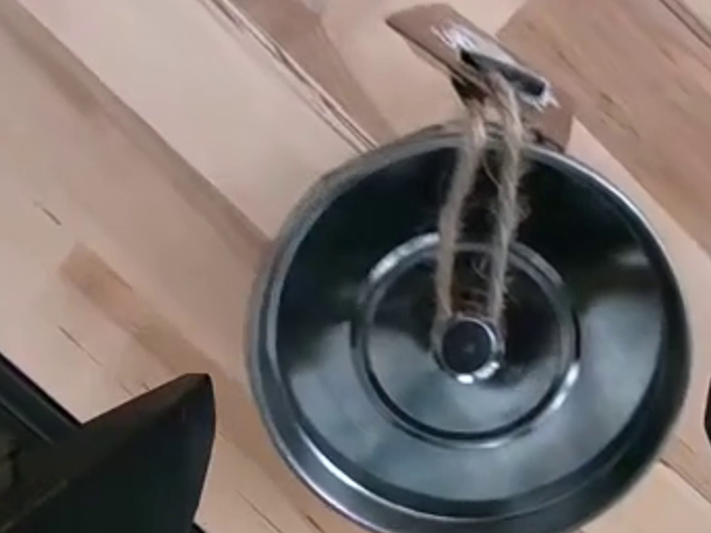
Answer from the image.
Could you estimate how far the silvery round pot @ <471, 343> is from the camera? Round it. 11 cm or so.
Could you estimate how far the point at <243, 63> is from the camera? Round it. 20 cm or so.
Could you estimate how far the point at <417, 341> is from the camera? Round it. 12 cm or so.
Could you estimate how far the point at <622, 266> is from the camera? Round it. 11 cm or so.
Could you estimate how far the point at <212, 17> is from the camera? Round it. 20 cm or so.
